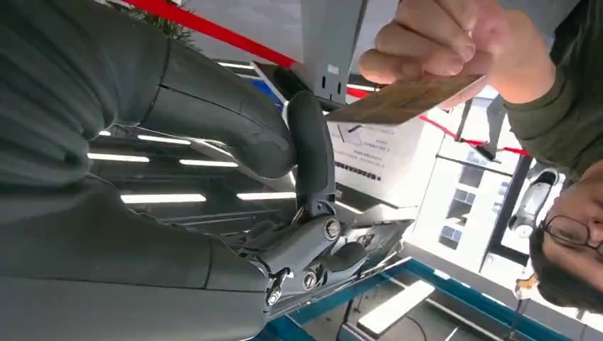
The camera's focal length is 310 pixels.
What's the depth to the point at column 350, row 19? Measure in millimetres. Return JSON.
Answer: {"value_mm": 1286}
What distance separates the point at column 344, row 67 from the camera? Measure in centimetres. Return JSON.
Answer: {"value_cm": 130.7}
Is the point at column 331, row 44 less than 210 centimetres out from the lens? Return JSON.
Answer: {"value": true}
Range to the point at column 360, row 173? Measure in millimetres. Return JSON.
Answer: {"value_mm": 5457}
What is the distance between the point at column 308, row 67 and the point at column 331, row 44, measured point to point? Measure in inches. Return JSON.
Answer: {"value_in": 5.1}
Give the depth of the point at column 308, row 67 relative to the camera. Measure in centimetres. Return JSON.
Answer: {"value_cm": 125.3}
